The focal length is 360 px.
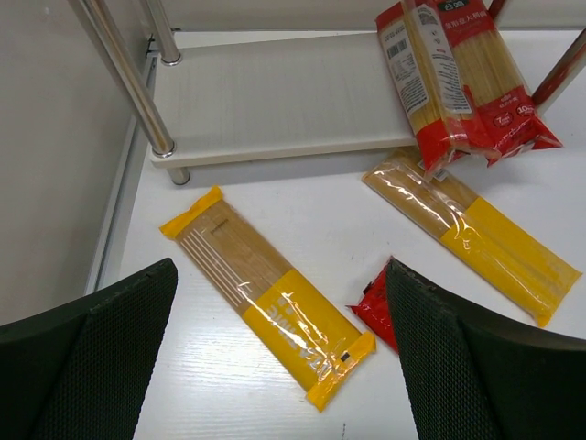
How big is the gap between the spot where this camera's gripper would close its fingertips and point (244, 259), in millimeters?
281

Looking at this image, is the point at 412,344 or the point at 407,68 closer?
the point at 412,344

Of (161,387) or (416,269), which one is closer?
(161,387)

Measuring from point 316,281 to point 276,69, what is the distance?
296mm

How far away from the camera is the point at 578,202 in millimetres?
474

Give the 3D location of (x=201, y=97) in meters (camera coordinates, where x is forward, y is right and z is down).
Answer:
(0.476, -0.121, -0.167)

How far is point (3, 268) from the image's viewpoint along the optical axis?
342 mm

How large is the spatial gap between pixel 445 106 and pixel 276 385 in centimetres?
36.4

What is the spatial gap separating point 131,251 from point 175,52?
279mm

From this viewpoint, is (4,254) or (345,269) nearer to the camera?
(4,254)

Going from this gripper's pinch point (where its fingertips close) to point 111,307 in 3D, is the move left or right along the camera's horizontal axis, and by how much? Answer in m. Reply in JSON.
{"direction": "left", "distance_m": 0.043}

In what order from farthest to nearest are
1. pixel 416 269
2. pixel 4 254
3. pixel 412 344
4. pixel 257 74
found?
1. pixel 257 74
2. pixel 416 269
3. pixel 4 254
4. pixel 412 344

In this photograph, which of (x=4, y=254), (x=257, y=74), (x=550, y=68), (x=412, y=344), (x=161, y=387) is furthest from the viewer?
(x=550, y=68)

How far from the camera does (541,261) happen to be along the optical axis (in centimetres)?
41.4

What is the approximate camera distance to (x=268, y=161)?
51.0cm

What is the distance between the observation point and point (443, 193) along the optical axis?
0.453 metres

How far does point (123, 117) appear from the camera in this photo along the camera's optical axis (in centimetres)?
56.7

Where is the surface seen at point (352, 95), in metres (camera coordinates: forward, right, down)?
(0.473, 0.079, -0.168)

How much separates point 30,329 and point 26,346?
0.040ft

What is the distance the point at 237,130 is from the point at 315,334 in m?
0.260

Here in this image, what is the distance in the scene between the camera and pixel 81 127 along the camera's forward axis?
463mm

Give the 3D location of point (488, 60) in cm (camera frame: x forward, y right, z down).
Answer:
(44.9, 24.7, -20.6)

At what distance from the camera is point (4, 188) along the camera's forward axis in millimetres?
342

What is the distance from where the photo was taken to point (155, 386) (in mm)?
385

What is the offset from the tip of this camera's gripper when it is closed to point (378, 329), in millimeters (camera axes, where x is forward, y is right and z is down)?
(241, 99, 99)

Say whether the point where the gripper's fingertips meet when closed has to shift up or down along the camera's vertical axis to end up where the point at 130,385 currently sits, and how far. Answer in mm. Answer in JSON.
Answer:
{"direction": "down", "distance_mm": 32}

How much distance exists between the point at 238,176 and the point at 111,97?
0.234 metres
